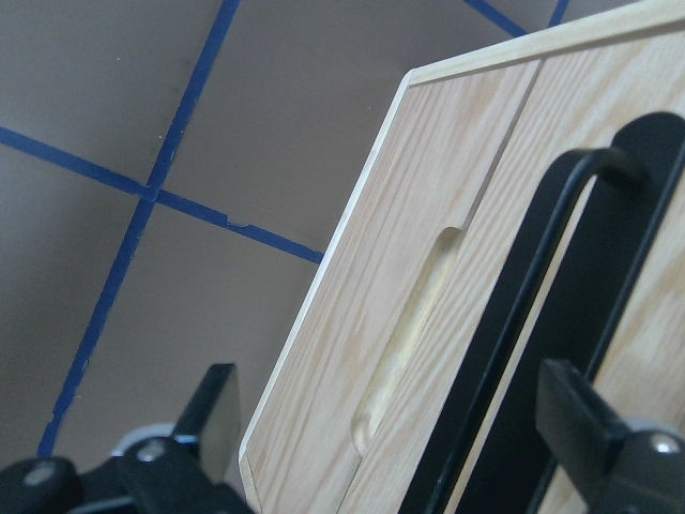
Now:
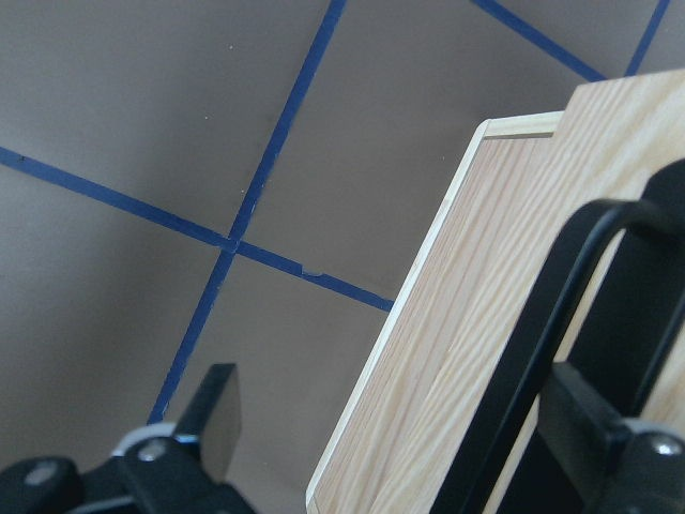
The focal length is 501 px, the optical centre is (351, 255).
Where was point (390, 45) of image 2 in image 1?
out of view
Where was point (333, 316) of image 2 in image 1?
[261, 268]
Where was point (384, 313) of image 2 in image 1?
[314, 265]
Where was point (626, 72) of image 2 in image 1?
[548, 25]
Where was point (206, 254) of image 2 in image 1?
[123, 202]
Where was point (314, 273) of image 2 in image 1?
[239, 224]
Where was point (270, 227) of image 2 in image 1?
[191, 175]
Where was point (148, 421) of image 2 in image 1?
[67, 379]
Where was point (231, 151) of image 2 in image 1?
[147, 94]
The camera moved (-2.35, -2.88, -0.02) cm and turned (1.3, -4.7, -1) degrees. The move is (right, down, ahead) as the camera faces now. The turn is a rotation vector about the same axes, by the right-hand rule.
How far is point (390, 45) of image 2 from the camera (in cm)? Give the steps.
Match in image 1: out of view, so can't triangulate
Depth ≈ 35.1 cm
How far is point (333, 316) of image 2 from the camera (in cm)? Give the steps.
Match in image 1: (261, 268)
Lens distortion: small
With the camera's turn undone = (261, 268) rotated by (-1.3, 4.7, 1) degrees = (303, 278)
Disparity in y = 278 − 316 = -38 px
Pixels from centre = 278 − 255 = 23 px
Depth = (focal length × move down − pixels from centre × move ahead) ÷ disparity = (501 × (-2.88) − 23 × (-0.02)) ÷ (-38) = (-1442.88 − (-0.46)) ÷ (-38) = -1442.42 ÷ (-38) = 38.0 cm
